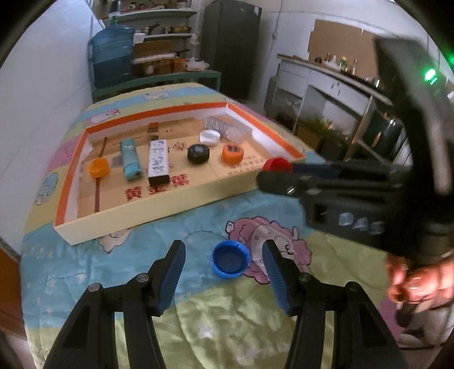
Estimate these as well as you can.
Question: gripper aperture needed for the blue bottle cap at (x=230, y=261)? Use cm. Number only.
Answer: 3.1

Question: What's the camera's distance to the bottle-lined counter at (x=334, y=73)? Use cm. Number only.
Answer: 73.3

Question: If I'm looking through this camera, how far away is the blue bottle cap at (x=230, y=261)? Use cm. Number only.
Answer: 13.6

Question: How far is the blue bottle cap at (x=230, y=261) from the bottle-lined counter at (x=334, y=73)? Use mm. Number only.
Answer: 1255

